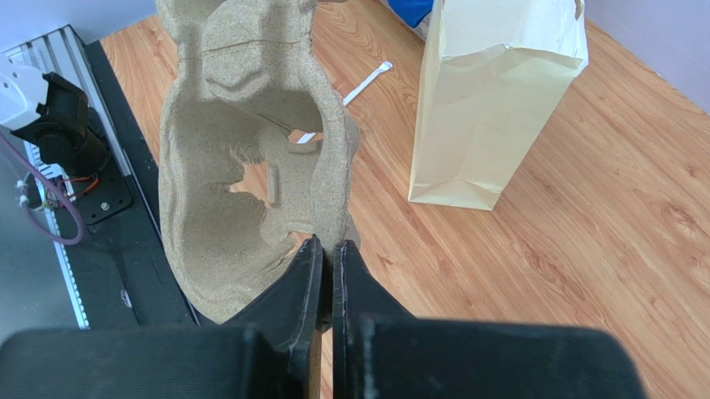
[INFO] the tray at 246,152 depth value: 7.0 inches.
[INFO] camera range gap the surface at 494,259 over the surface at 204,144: 14.7 inches.
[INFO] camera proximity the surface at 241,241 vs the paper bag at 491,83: The surface at 241,241.
